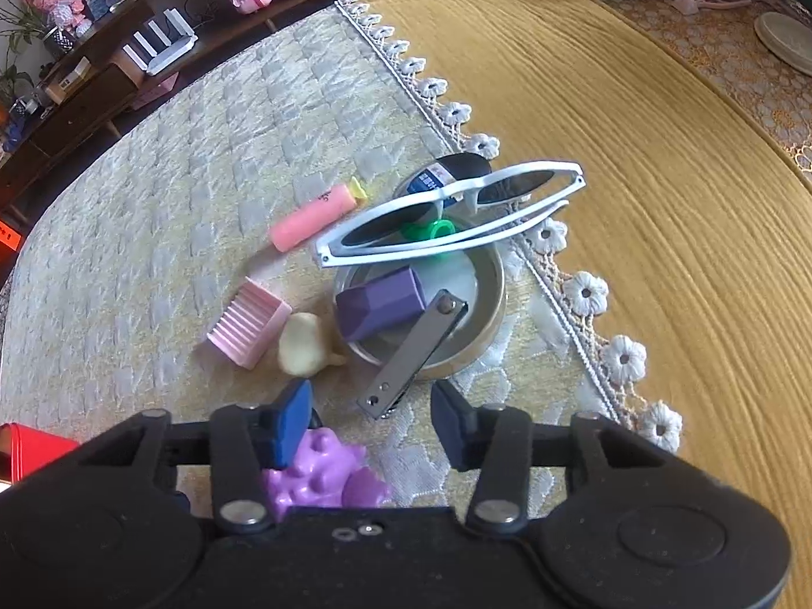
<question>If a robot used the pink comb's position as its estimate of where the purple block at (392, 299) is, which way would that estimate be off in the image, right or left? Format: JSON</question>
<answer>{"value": "left"}</answer>
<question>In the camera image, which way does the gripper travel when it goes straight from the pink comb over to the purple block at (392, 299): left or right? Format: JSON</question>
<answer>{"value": "right"}</answer>
